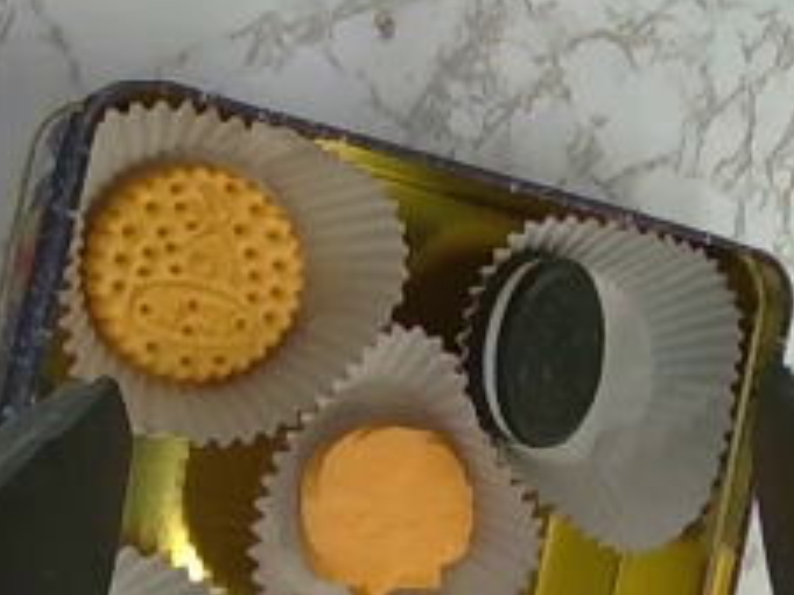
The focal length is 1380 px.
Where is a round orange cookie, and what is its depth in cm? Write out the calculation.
Pixel: (190, 250)
Edges: (192, 166), (192, 383)
Size in pixels = 383 - 166 = 217 px
Real size ≈ 4.7 cm
Distance = focal length × real size / size in pixels = 1380 × 4.7 / 217 = 29.9 cm
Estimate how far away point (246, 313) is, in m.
0.303
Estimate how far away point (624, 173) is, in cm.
36.8
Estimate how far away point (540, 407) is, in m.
0.323
